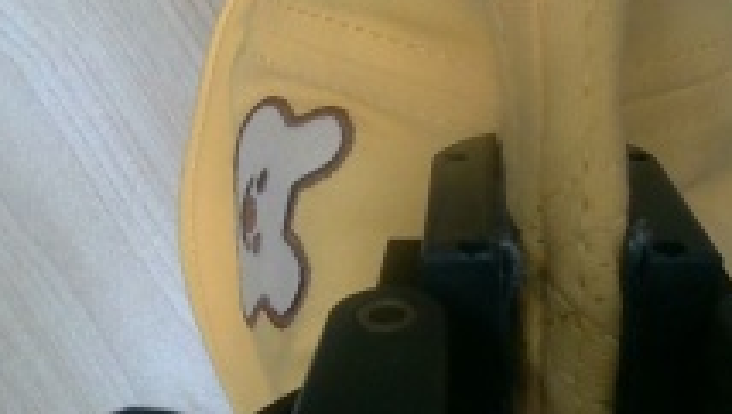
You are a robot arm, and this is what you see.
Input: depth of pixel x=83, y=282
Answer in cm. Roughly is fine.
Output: 22 cm
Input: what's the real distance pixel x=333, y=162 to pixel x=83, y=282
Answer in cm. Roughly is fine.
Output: 12 cm
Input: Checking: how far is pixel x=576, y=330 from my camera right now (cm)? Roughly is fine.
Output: 8 cm
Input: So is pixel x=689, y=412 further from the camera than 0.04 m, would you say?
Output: Yes
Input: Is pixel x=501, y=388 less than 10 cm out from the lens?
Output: Yes
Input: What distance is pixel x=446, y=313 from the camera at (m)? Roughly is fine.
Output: 0.08 m
